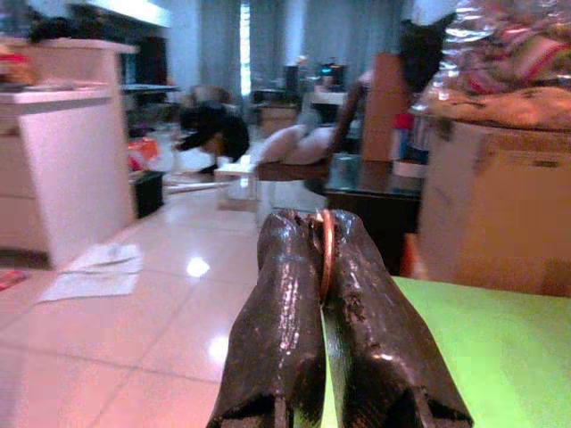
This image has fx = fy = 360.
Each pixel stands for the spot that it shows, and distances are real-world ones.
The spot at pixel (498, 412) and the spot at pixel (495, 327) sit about 6.1 inches from each other.
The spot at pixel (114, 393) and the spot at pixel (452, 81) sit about 44.1 inches from each other.
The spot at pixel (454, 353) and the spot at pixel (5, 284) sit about 60.4 inches from each other.
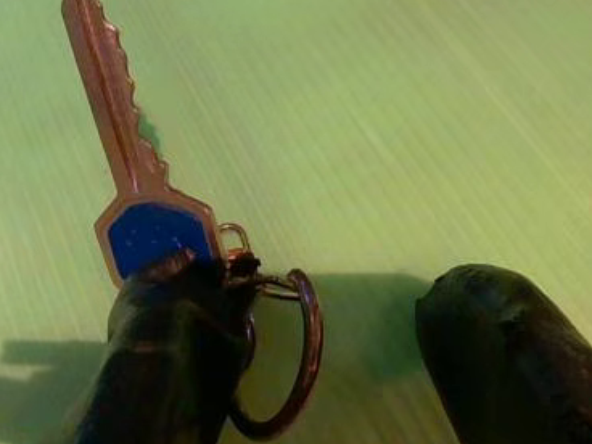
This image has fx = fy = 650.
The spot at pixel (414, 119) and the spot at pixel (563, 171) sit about 1.2 inches from each other.
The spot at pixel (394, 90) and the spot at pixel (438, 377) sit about 2.7 inches from each other.
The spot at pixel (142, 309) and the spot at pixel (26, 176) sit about 2.4 inches from each other.
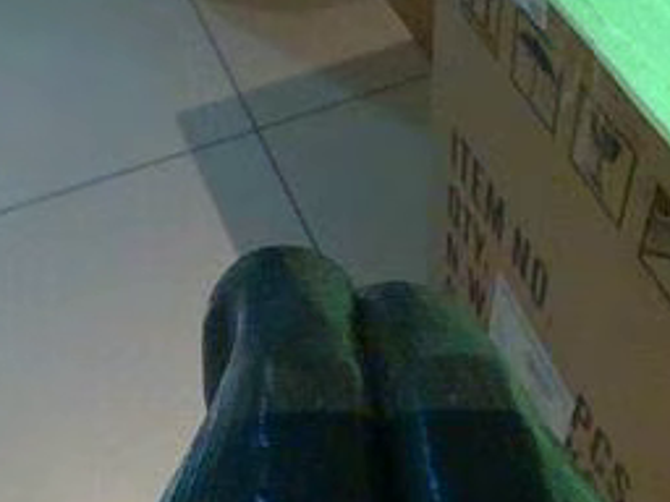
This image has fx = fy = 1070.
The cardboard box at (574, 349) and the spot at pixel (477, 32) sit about 6.4 inches from each other.
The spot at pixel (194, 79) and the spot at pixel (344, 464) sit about 37.8 inches from each other.
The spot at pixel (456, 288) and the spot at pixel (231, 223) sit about 10.6 inches from each other.
